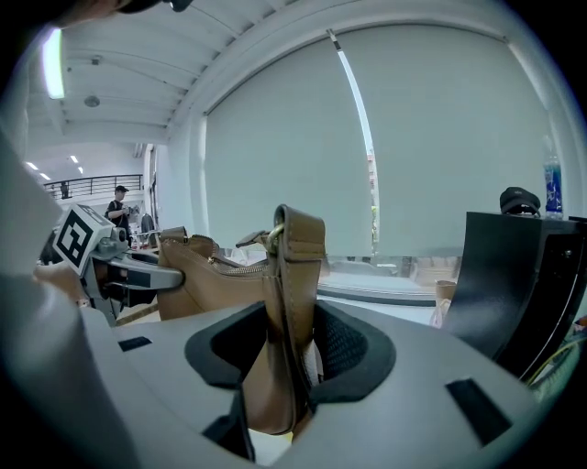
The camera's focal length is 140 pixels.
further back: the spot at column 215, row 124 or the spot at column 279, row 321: spot at column 215, row 124
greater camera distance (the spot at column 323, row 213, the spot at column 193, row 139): spot at column 193, row 139
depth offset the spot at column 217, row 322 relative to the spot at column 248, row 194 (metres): -1.129
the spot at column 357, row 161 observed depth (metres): 0.742
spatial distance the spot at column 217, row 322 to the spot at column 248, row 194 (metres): 1.245
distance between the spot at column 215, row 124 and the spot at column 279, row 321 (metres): 2.036
